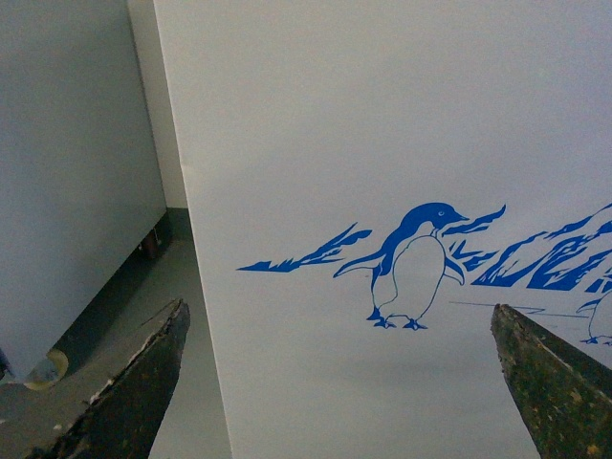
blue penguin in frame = 1
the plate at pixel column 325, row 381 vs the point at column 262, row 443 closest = Not in the image
